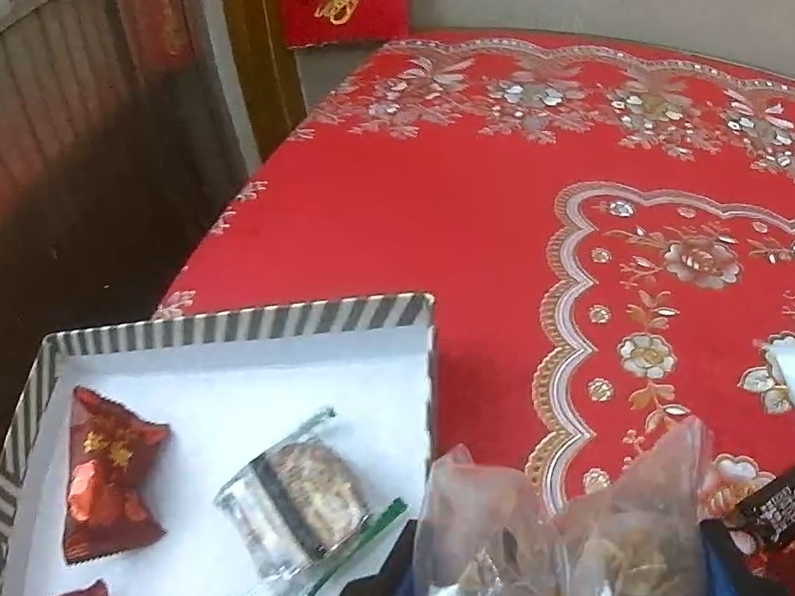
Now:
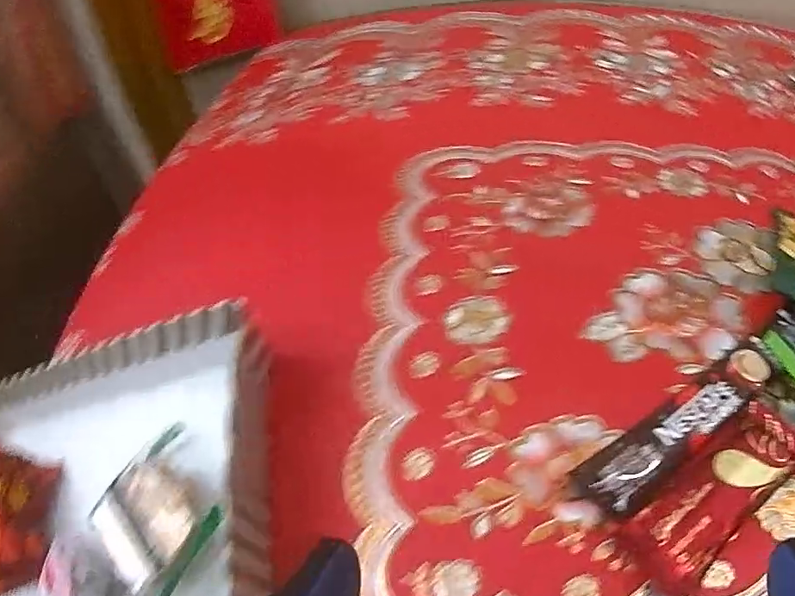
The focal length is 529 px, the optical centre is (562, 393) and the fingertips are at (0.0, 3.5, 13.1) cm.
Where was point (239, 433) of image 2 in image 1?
[432, 429]
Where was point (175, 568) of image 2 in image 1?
[336, 557]
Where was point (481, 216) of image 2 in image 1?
[641, 257]
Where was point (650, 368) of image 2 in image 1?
[793, 422]
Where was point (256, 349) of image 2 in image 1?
[436, 346]
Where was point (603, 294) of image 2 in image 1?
[754, 350]
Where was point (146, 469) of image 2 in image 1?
[306, 449]
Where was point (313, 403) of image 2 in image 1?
[484, 411]
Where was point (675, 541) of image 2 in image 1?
out of view
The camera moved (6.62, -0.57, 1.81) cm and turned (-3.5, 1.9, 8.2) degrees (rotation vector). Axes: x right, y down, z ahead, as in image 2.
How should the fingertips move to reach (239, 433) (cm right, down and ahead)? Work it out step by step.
In image 1: (432, 429)
Lens distortion: too large to triangulate
Depth ≈ 16.6 cm
Right of the camera ≈ -11.7 cm
Down from the camera ≈ 1.5 cm
Offset = (right, down, depth) - fingertips = (-11.7, 1.5, 16.6) - (0.0, 3.5, 13.1) = (-11.7, -2.0, 3.5) cm
If I closed now, would that point be between the fingertips? no
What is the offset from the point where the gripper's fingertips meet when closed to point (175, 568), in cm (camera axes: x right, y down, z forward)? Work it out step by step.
In image 1: (336, 557)
Lens distortion: too large to triangulate
Depth ≈ 14.7 cm
Right of the camera ≈ -14.1 cm
Down from the camera ≈ 6.4 cm
Offset = (right, down, depth) - fingertips = (-14.1, 6.4, 14.7) - (0.0, 3.5, 13.1) = (-14.1, 2.9, 1.6) cm
If I closed now, would that point be between the fingertips? no
